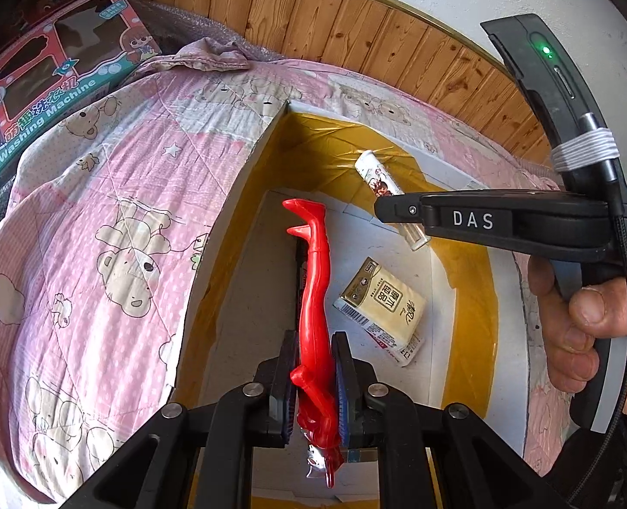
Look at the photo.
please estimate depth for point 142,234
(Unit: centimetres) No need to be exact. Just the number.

23

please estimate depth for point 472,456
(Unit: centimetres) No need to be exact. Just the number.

4

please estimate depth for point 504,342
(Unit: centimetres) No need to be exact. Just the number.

16

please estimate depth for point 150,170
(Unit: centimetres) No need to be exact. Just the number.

27

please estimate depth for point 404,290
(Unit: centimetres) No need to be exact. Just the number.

23

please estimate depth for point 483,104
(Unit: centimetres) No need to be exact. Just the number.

50

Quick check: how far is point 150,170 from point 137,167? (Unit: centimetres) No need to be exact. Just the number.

2

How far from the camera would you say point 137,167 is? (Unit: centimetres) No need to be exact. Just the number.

27

